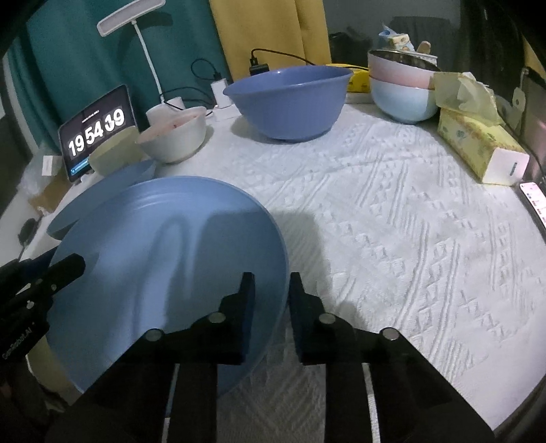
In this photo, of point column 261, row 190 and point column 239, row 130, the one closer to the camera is point column 261, row 190.
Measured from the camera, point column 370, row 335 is 69 mm away.
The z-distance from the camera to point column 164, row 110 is 373 mm.
